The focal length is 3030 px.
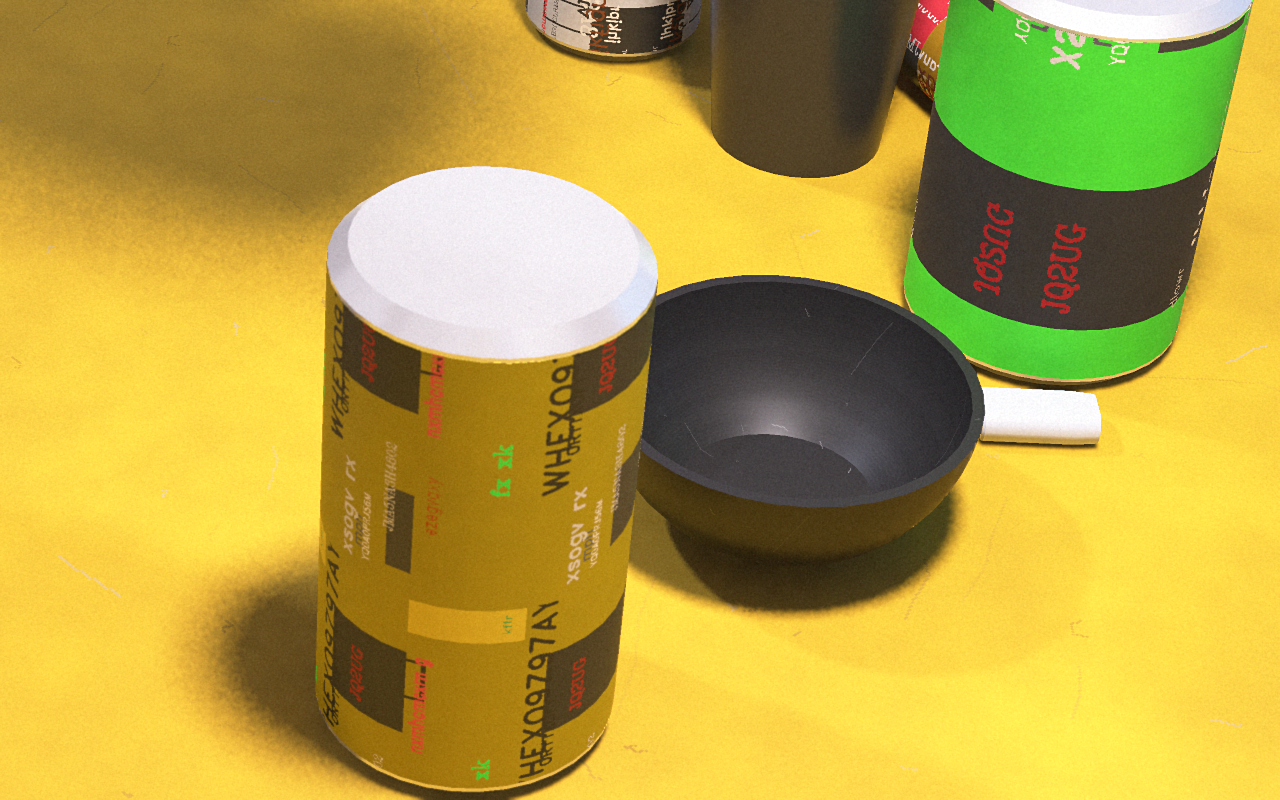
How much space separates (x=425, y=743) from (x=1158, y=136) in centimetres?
24.4

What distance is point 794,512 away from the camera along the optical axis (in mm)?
681

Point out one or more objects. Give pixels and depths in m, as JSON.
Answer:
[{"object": "plug", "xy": [1040, 416], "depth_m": 0.763}]

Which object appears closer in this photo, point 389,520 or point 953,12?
point 389,520

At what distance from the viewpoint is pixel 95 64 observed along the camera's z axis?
0.88 meters

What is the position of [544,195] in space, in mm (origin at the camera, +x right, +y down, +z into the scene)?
(-19, -42, 617)

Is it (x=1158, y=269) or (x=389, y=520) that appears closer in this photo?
(x=389, y=520)

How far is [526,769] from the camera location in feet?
2.12

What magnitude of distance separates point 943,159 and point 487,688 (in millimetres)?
218

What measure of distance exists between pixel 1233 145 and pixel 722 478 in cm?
24.0

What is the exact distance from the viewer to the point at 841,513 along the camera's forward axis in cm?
68.2

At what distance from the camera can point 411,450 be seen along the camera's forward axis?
0.59m

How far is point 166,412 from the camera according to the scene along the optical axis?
2.456 ft

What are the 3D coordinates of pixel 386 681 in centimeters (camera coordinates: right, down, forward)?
(-5.3, 5.9, 63.2)

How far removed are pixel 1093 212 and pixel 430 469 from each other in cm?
22.9

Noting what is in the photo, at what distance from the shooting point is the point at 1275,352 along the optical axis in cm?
81.0

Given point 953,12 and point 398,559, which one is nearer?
point 398,559

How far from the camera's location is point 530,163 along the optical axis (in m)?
0.85
